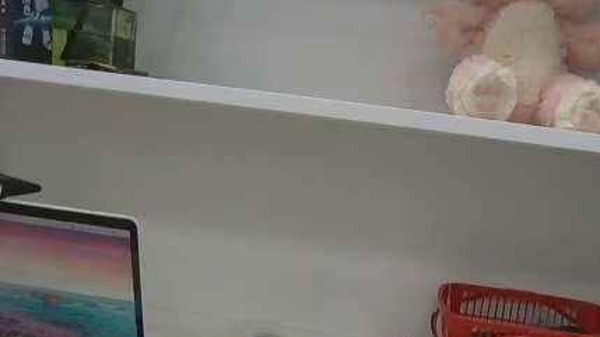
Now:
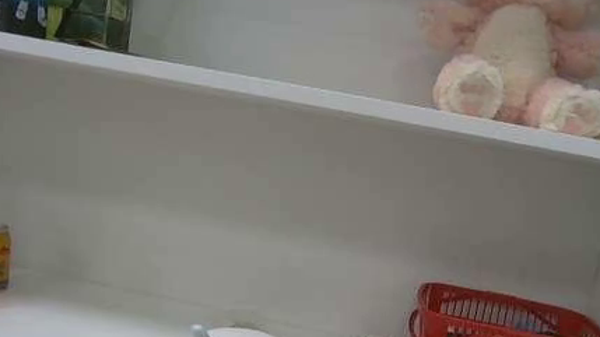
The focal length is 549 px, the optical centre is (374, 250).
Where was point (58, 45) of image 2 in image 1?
[64, 69]
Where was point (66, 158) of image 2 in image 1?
[77, 178]
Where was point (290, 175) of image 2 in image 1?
[302, 183]
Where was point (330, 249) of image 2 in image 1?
[347, 255]
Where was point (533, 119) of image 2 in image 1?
[547, 116]
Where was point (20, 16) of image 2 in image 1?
[26, 41]
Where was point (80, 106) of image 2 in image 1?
[88, 126]
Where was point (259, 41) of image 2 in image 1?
[264, 50]
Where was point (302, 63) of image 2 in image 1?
[309, 70]
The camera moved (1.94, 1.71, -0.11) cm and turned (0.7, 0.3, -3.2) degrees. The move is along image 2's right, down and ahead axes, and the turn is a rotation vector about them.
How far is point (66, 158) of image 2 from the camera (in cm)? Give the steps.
In image 1: (77, 178)
Lens distortion: small
With the camera's turn undone = (77, 178) rotated by (-0.7, -0.3, 3.2) degrees = (78, 168)
Disparity in x = 78 − 66 = 12 px
Pixels from centre = 78 − 374 = -296 px
Depth = (focal length × move right − pixels from centre × move ahead) ÷ disparity = (549 × 1.94 − (-296) × (-0.11)) ÷ 12 = (1065.06 − 32.56) ÷ 12 = 1032.5 ÷ 12 = 86.0 cm
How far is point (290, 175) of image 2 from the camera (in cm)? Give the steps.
In image 1: (302, 183)
Lens distortion: small
With the camera's turn undone = (302, 183) rotated by (-0.7, -0.3, 3.2) degrees = (303, 186)
Disparity in x = 303 − 290 = 13 px
Pixels from centre = 303 − 374 = -71 px
Depth = (focal length × move right − pixels from centre × move ahead) ÷ disparity = (549 × 1.94 − (-71) × (-0.11)) ÷ 13 = (1065.06 − 7.81) ÷ 13 = 1057.25 ÷ 13 = 81.3 cm
